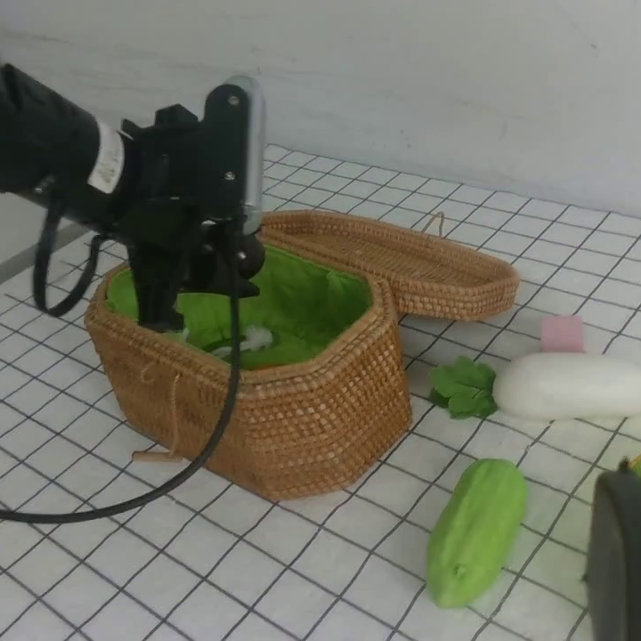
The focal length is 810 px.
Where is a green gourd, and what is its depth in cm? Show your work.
Position in the image: (472, 539)
Endpoints: (440, 517), (510, 551)
Apparent size = √((510 − 440)² + (551 − 517)²) = 78 px
Actual size ≈ 5.0 cm
Distance = focal length × actual size ÷ apparent size = 810 × 5.0 ÷ 78 = 51.9 cm
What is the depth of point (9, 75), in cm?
39.9
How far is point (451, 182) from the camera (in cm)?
103.3
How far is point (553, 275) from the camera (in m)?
0.829
